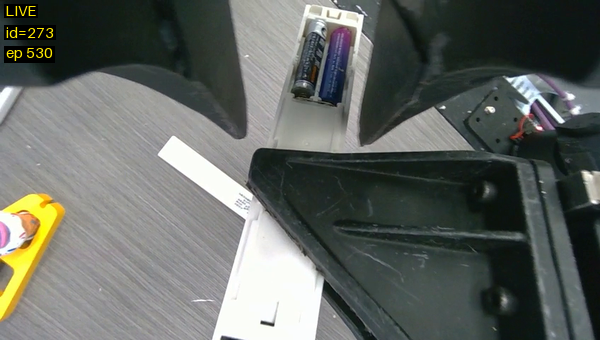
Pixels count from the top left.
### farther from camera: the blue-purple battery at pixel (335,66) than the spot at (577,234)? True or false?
True

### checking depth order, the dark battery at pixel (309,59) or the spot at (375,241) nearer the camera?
The spot at (375,241)

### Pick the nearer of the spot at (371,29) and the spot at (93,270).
The spot at (93,270)

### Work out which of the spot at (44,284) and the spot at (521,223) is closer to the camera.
The spot at (521,223)

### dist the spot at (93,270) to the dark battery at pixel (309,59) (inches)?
13.8 in

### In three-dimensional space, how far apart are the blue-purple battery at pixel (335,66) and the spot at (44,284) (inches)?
15.5 in

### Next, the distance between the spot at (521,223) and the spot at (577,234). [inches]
0.6 in

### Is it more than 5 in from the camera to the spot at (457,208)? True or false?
False

